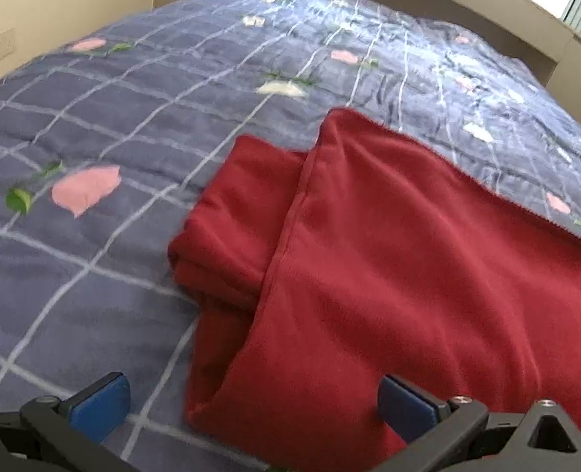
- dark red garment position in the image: (434, 276)
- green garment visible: no
